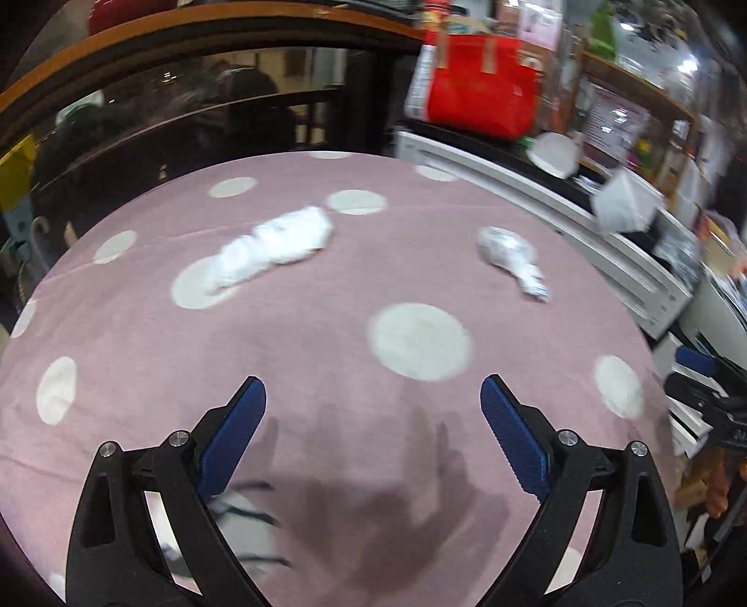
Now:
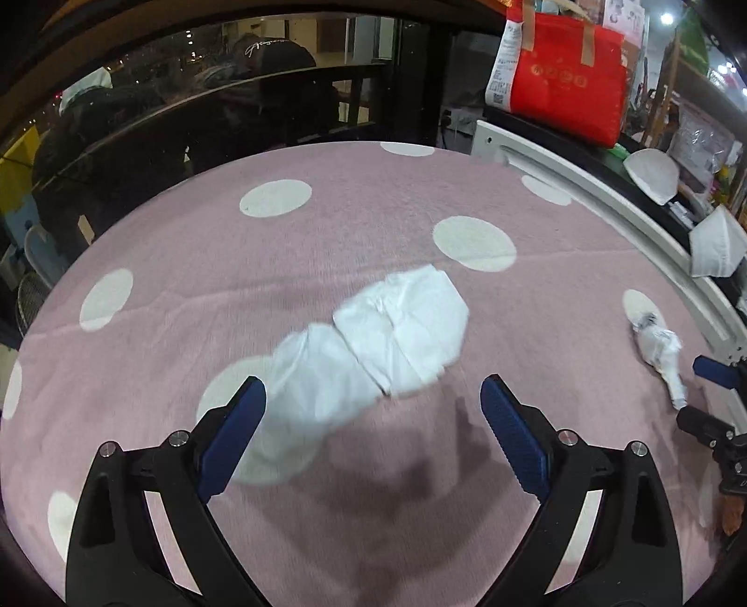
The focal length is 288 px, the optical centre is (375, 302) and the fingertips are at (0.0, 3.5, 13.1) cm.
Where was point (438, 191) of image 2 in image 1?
[343, 178]
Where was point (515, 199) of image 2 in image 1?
[402, 179]
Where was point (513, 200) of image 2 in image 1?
[400, 180]
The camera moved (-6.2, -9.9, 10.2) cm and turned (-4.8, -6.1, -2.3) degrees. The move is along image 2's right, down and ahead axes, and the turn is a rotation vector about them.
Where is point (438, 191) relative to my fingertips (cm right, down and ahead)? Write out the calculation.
Match in image 1: (343, 178)
Lens distortion: too large to triangulate
Depth ~ 26.7 cm
Right of the camera ~ 6.3 cm
Down from the camera ~ -11.0 cm
Offset = (right, down, depth) - fingertips = (6.3, -11.0, 26.7) - (0.0, 3.5, 13.1) = (6.3, -14.5, 13.6) cm
Is that point where the fingertips would close? no
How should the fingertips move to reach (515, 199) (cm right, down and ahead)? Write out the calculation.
Match in image 1: (402, 179)
Lens distortion: too large to triangulate
Depth ~ 27.2 cm
Right of the camera ~ 15.2 cm
Down from the camera ~ -11.1 cm
Offset = (right, down, depth) - fingertips = (15.2, -11.1, 27.2) - (0.0, 3.5, 13.1) = (15.2, -14.6, 14.1) cm
Is that point where the fingertips would close? no
